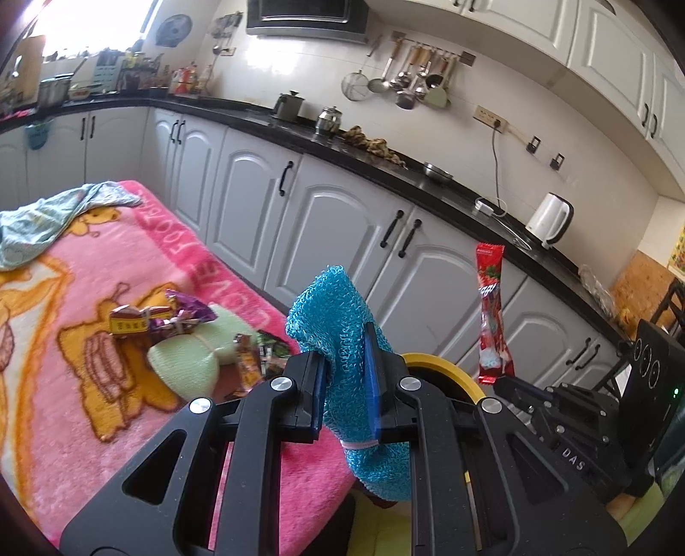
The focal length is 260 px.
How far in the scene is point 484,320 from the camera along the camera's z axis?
0.562 ft

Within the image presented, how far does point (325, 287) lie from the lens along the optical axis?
113mm

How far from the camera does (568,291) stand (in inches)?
21.99

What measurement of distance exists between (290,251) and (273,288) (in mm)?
206

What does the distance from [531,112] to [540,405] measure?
1.313 meters

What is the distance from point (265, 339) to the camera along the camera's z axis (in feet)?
0.973

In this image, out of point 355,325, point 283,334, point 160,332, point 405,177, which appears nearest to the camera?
point 355,325

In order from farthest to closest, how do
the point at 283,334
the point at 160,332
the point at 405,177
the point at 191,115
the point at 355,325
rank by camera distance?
the point at 191,115 → the point at 405,177 → the point at 283,334 → the point at 160,332 → the point at 355,325

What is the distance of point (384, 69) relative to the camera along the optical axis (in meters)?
1.027

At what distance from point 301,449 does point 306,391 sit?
206 mm

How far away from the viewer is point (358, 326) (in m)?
0.113

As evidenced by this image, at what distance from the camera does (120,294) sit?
0.270 metres

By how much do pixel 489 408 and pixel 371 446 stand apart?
6.7 cm

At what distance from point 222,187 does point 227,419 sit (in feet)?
3.667

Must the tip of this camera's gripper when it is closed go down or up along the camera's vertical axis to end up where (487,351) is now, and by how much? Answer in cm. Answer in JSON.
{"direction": "down", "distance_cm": 2.5}

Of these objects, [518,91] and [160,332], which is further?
[518,91]

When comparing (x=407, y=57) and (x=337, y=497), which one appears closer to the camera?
(x=337, y=497)

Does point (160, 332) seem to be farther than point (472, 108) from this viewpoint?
No

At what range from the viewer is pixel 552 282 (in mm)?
578

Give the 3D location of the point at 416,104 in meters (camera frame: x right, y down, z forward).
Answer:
(0.358, -0.809, 1.047)

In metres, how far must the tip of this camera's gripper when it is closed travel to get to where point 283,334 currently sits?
0.233

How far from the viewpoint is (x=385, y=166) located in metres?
0.820

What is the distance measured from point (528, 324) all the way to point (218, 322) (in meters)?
0.831

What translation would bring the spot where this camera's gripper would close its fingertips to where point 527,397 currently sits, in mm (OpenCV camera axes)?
(140, 60, 16)

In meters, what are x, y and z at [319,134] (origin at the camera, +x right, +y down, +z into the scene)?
(-0.099, -0.584, 1.013)

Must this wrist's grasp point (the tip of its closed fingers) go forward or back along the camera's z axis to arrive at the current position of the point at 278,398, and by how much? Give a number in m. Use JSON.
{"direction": "back", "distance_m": 0.059}

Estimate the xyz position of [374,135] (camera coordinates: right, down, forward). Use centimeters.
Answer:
(16.2, -68.3, 119.1)
